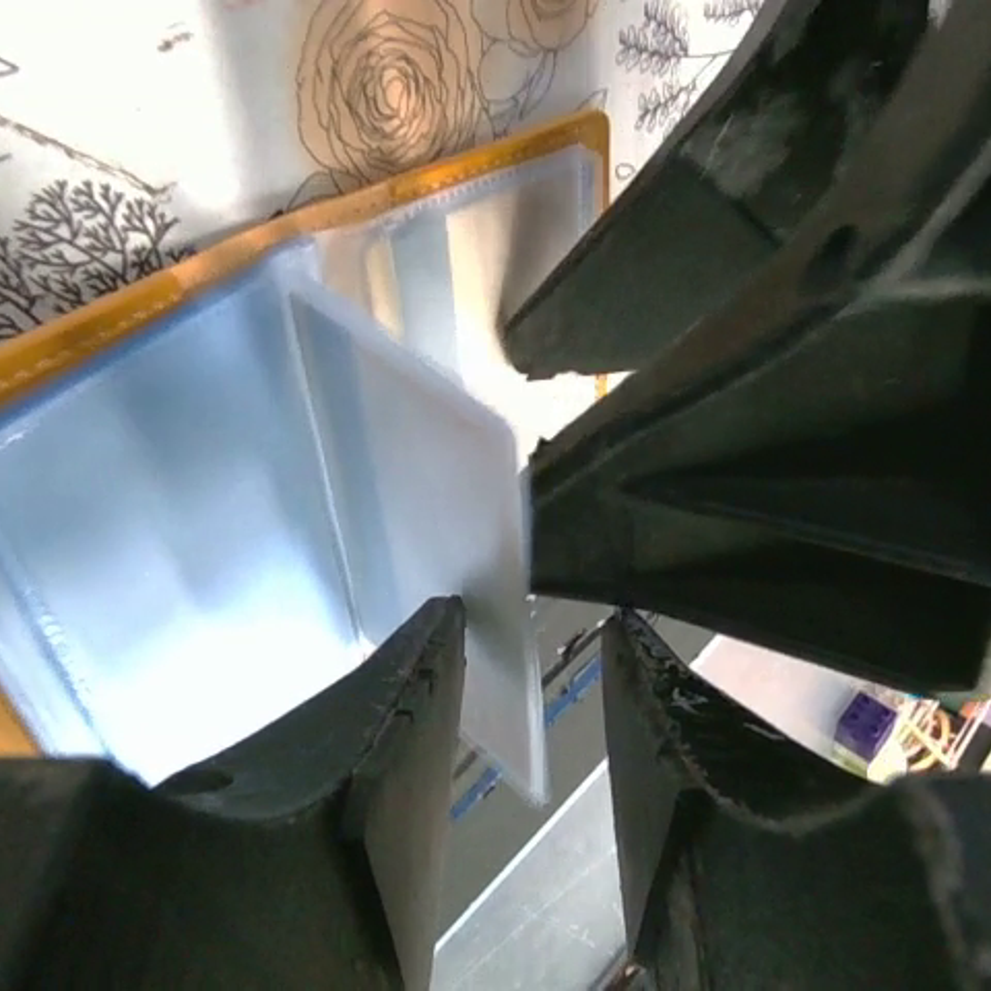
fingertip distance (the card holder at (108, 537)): 3 inches
